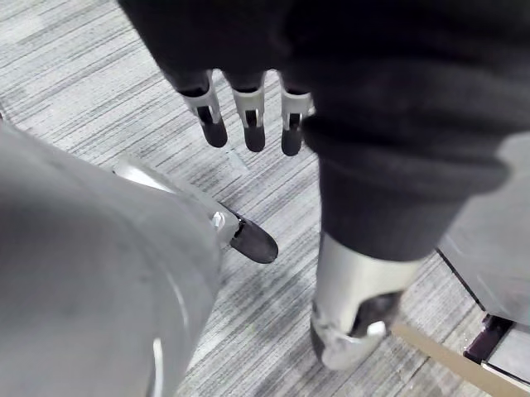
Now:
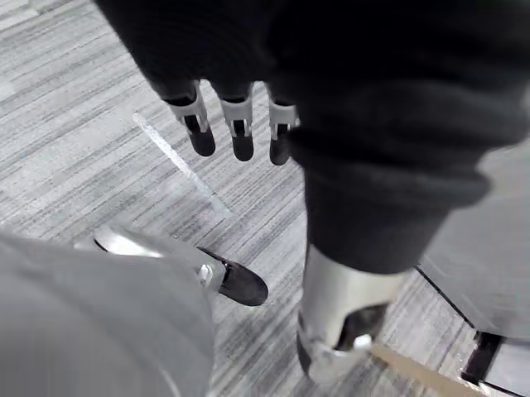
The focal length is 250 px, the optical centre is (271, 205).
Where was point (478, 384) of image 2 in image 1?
[480, 364]
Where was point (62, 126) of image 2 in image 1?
[87, 67]
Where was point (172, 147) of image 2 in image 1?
hidden
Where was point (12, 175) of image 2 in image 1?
[40, 113]
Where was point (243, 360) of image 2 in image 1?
[250, 310]
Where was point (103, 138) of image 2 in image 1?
[127, 82]
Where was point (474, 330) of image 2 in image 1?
[484, 313]
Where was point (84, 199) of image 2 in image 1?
[107, 143]
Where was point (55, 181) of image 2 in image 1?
[80, 122]
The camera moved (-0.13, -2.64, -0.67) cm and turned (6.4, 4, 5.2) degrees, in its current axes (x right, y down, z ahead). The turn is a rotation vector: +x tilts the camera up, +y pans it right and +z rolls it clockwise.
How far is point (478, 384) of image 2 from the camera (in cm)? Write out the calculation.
In image 1: (480, 364)
Lens distortion: small
Without the rotation = (480, 364) rotated by (-6.4, -4, -5.2) degrees = (481, 375)
Disparity in y = 375 - 384 = -9 px, too small to triangulate
Depth by eye ≈ 59.1 cm
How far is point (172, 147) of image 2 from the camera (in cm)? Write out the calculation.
In image 1: hidden, so can't triangulate
Depth by eye ≈ 56.7 cm
